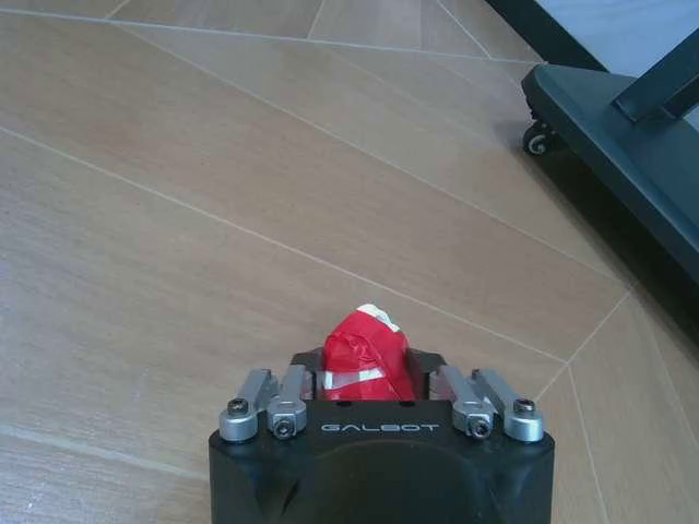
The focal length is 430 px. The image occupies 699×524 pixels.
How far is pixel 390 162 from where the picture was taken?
39.2 centimetres

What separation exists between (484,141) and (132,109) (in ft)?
1.271

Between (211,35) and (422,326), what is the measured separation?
1.013 feet

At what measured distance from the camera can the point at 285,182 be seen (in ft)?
1.024

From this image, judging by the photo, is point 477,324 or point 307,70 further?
point 307,70

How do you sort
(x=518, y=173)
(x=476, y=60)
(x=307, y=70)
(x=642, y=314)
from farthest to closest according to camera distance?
1. (x=476, y=60)
2. (x=518, y=173)
3. (x=642, y=314)
4. (x=307, y=70)

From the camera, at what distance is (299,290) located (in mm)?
264

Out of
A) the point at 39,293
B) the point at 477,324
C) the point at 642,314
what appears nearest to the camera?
the point at 39,293

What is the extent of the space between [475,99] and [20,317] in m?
0.559

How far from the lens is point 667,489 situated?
0.319 m

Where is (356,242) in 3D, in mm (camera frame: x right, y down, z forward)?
(9, -17, 312)

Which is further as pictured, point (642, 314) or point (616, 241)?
point (616, 241)

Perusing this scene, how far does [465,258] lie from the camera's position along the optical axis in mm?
363

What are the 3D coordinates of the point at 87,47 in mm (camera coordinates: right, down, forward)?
(-179, -153, 295)

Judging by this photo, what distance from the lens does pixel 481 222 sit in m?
0.406

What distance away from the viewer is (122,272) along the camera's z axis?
0.219 m

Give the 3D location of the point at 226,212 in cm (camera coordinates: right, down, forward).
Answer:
(-7.5, -3.4, 27.2)

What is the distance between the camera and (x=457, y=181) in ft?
1.407

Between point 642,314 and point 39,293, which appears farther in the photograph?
point 642,314

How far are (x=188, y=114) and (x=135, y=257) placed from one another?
130 millimetres

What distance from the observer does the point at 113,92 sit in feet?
0.928

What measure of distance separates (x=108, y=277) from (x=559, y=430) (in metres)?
0.306

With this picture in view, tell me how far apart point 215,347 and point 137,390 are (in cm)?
4.1
